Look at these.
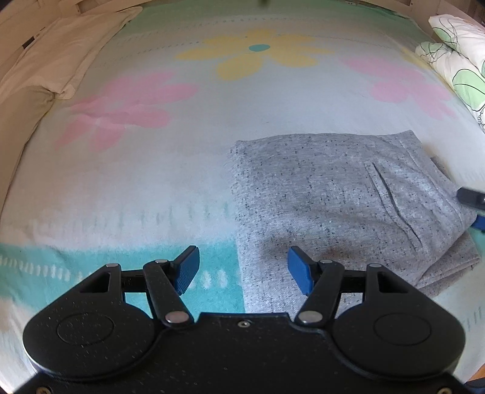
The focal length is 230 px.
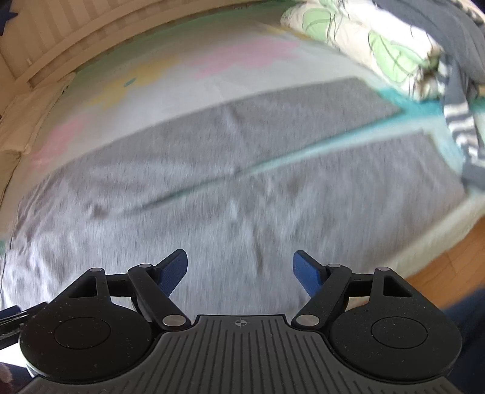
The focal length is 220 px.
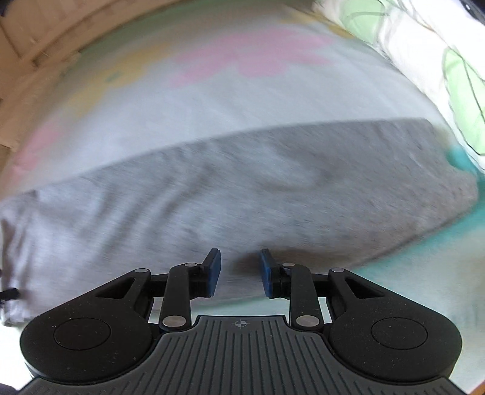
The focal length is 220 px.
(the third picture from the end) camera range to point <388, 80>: 14.0 inches
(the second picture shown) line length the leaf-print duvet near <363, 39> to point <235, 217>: 17.0 inches
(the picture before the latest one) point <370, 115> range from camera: 11.1 inches
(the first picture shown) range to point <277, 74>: 13.5 inches
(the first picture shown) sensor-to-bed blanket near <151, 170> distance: 9.8 inches
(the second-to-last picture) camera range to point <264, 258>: 8.0 inches
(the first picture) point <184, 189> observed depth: 9.3 inches
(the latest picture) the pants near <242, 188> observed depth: 7.6 inches
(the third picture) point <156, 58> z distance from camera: 16.6 inches
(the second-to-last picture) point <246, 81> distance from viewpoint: 16.0 inches
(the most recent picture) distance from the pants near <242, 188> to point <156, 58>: 17.7 inches
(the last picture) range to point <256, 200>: 7.3 inches
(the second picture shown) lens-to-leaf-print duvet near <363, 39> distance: 12.0 inches
